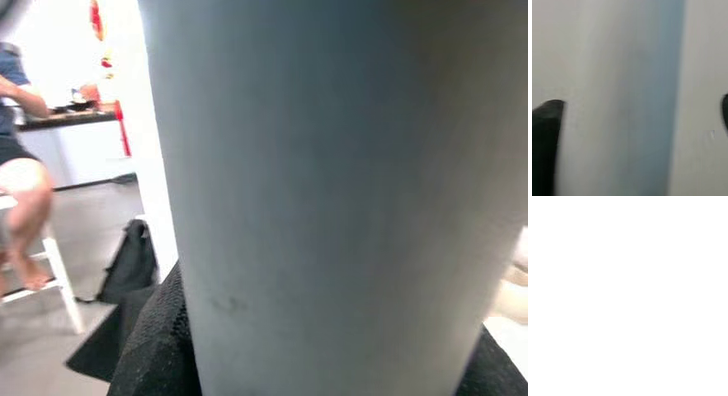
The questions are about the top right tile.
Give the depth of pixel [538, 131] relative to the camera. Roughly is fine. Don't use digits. Seventy-seven millimetres
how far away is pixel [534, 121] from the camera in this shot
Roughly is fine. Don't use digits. Seventy-nine millimetres
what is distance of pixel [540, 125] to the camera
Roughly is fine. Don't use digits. Seventy-nine millimetres
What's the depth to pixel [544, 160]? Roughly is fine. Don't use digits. Seventy-four millimetres
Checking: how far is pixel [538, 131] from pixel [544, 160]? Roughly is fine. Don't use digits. Eight millimetres
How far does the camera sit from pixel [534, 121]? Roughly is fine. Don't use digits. Seventy-nine millimetres
